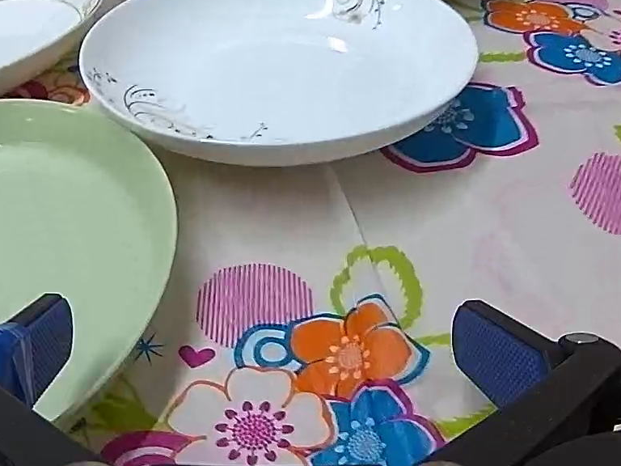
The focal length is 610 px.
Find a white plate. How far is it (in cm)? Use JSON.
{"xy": [275, 65], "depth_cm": 30.2}
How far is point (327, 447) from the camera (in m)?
0.142
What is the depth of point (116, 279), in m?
0.191
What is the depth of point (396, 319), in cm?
17.5
